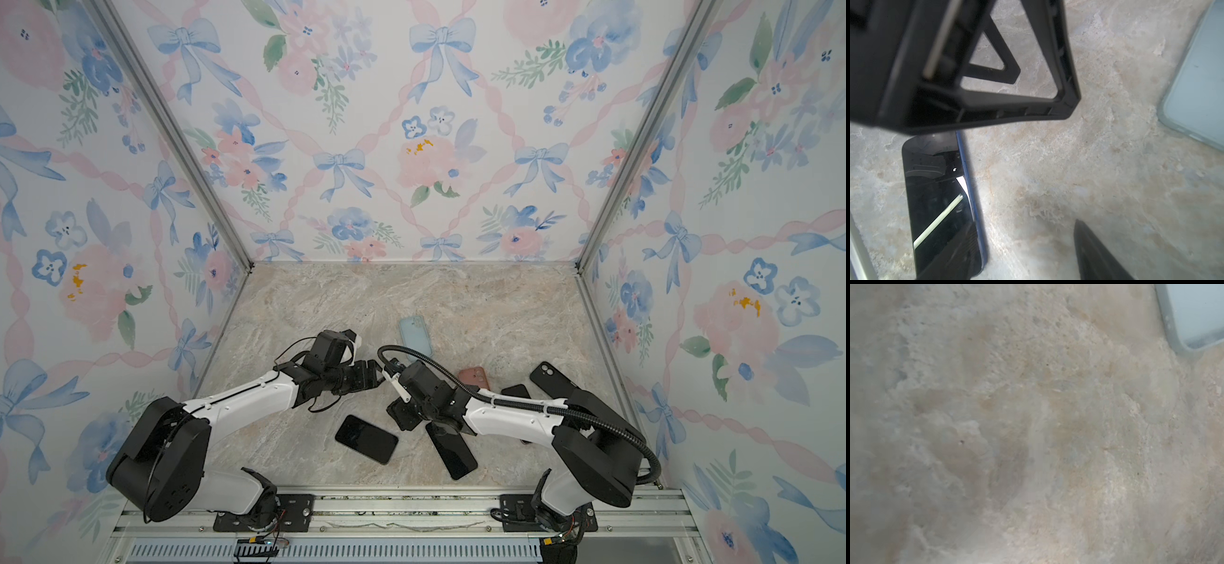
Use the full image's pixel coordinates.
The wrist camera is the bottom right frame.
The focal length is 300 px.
The surface at <981, 553> appears at a camera distance of 0.139m.
From where the picture was taken, the surface at <1060, 492> is about 0.149m away.
The Euclidean distance from the surface at <1054, 289> to the surface at <1032, 493> measures 0.090m.
The distance from the camera to the surface at <1017, 304> comes out to 0.140m.
The surface at <1040, 307> has a depth from the camera of 0.143m.
